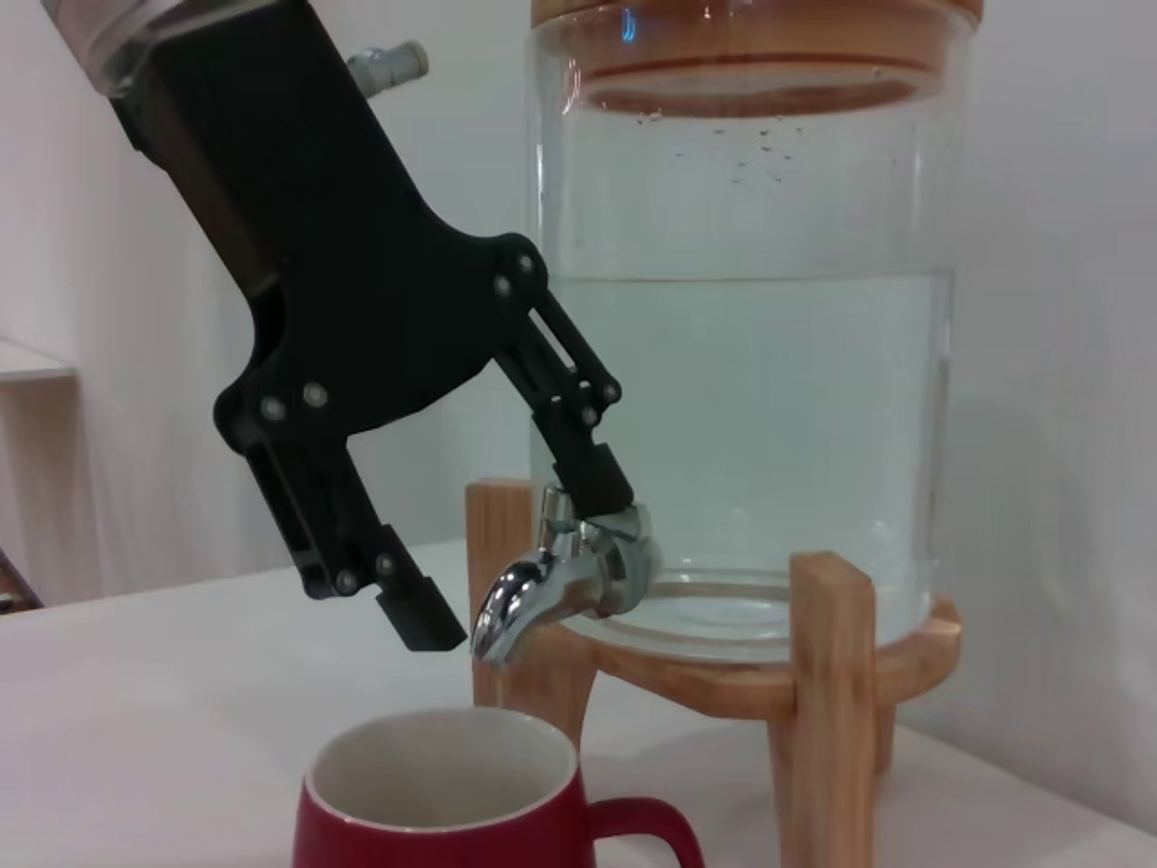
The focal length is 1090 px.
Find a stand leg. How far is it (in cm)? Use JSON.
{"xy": [828, 832], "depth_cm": 34.4}
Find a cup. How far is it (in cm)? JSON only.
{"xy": [476, 787], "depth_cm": 38.2}
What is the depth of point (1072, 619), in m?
0.499
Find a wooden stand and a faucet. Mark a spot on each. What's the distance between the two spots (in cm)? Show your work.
Wooden stand: pixel (825, 704), depth ≈ 34.1 cm
Faucet: pixel (592, 568), depth ≈ 37.3 cm
Offset in the image plane ≈ 8.2 cm
Depth offset = 37.3 - 34.1 = 3.2 cm
Distance = √(offset in the image plane² + depth offset²) = √(8.2² + 3.2²) = 8.8 cm
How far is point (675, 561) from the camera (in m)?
0.376
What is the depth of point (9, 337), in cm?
221.6
